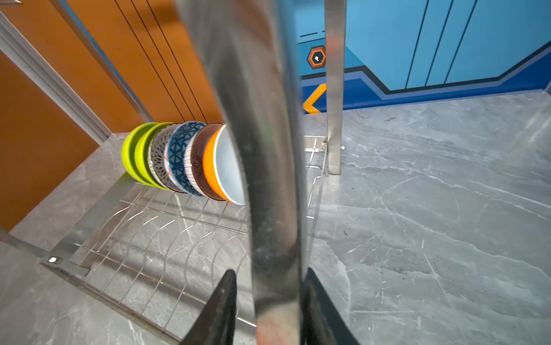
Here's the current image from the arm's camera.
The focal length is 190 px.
1. Tell me whether the round glossy bowl at (x=131, y=141) sits left of the fingers.
a: No
b: Yes
b
2. Depth estimate for the round glossy bowl at (x=131, y=141), please.
a: 0.32 m
b: 0.47 m
c: 0.69 m
a
